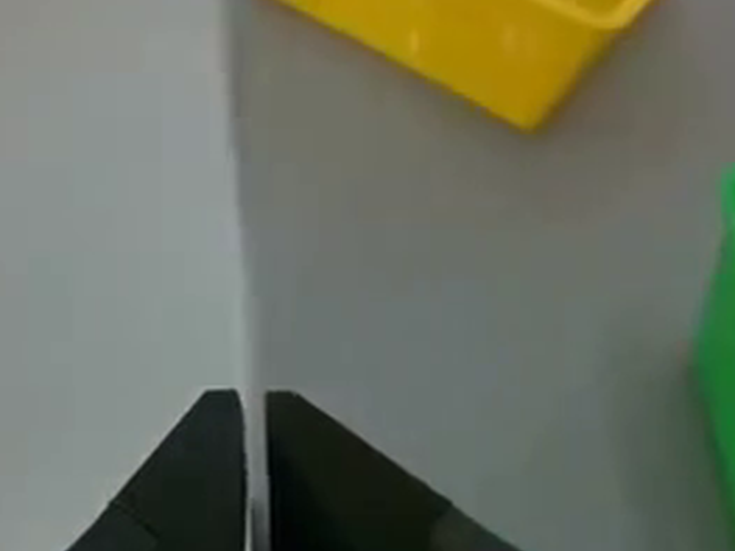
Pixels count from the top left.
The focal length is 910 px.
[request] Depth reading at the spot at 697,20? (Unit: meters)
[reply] 0.311 m
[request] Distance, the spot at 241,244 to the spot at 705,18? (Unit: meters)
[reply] 0.170 m
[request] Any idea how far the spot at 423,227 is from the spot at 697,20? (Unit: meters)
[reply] 0.125 m
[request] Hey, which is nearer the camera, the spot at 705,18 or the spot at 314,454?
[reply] The spot at 314,454
